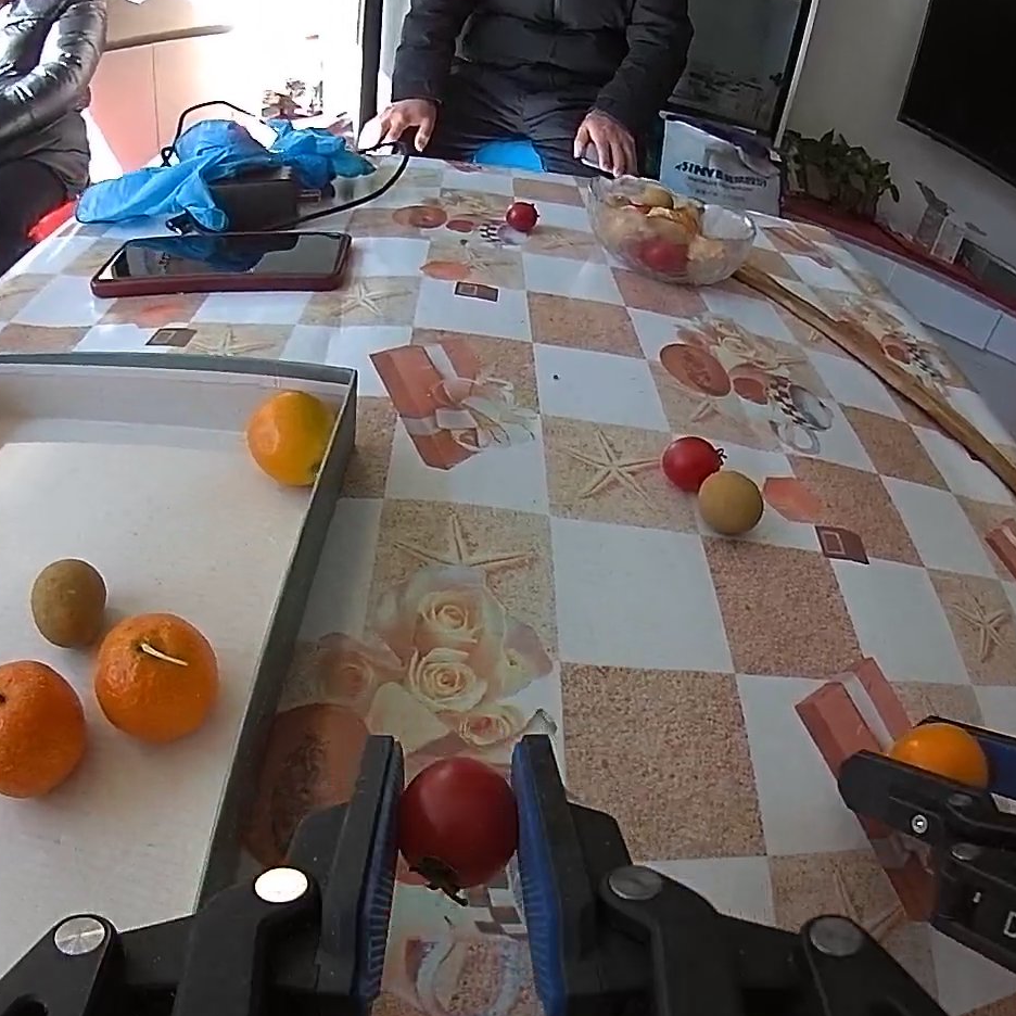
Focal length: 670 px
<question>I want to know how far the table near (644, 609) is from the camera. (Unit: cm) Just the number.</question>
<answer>22.9</answer>
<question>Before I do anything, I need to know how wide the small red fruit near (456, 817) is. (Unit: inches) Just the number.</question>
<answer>0.8</answer>
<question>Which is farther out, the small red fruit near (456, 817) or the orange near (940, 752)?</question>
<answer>orange</answer>
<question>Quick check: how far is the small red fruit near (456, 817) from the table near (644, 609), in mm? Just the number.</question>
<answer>148</answer>
